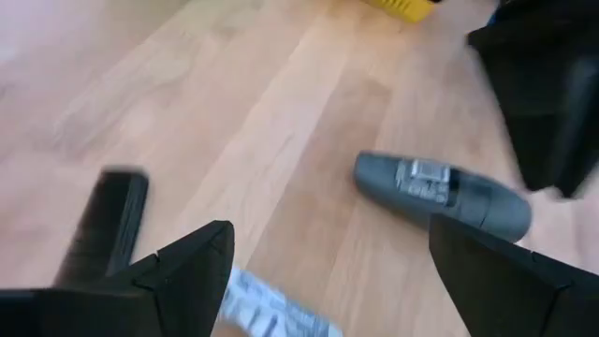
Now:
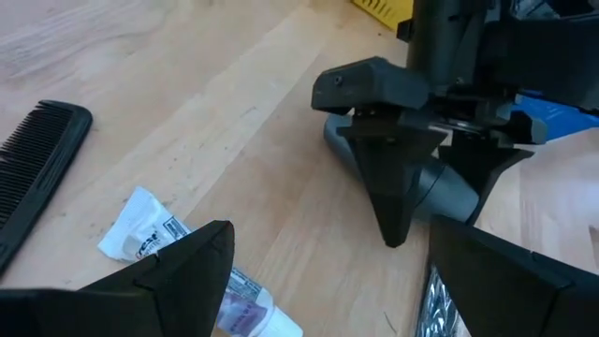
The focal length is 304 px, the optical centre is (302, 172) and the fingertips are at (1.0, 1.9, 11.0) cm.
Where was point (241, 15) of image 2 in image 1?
[260, 42]
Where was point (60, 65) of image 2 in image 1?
[111, 132]
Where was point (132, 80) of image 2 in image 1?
[175, 131]
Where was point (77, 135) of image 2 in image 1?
[138, 198]
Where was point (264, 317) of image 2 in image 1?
out of view
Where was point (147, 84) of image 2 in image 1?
[189, 133]
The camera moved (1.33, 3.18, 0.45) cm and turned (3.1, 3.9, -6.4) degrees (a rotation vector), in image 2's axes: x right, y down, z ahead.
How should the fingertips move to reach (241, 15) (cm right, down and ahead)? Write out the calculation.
In image 1: (260, 42)
Lens distortion: small
With the camera's turn undone = (260, 42) rotated by (-3.1, -3.9, 6.4) degrees = (254, 55)
Parallax in y = 55 - 15 = 40 px
Pixels from centre = 55 - 172 = -117 px
Depth = (focal length × move down - pixels from centre × move ahead) / parallax = (304 × 3.18 - (-117) × 0.45) / 40 = (966.72 - (-52.65)) / 40 = 1019.37 / 40 = 25.5 cm
Right of the camera ≈ -5.2 cm
Down from the camera ≈ -13.3 cm
From the fingertips = (right, down, depth) - fingertips = (-5.2, -13.3, 25.5) - (1.0, 1.9, 11.0) = (-6.2, -15.2, 14.5) cm
Between the fingers? no
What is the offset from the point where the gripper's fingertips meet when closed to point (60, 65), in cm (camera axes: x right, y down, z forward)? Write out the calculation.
In image 1: (111, 132)
Lens distortion: small
With the camera's turn undone = (111, 132) rotated by (-3.1, -3.9, 6.4) degrees = (88, 124)
Parallax in y = 124 - 65 = 59 px
Pixels from centre = 124 - 172 = -48 px
Depth = (focal length × move down - pixels from centre × move ahead) / parallax = (304 × 3.18 - (-48) × 0.45) / 59 = (966.72 - (-21.6)) / 59 = 988.32 / 59 = 16.8 cm
Right of the camera = (x - centre x) × depth / focal length = (60 - 302) × 16.8 / 304 = -13.4 cm
Down from the camera = (y - centre y) × depth / focal length = (65 - 172) × 16.8 / 304 = -5.9 cm
From the fingertips = (right, down, depth) - fingertips = (-13.4, -5.9, 16.8) - (1.0, 1.9, 11.0) = (-14.4, -7.8, 5.8) cm
Between the fingers? no
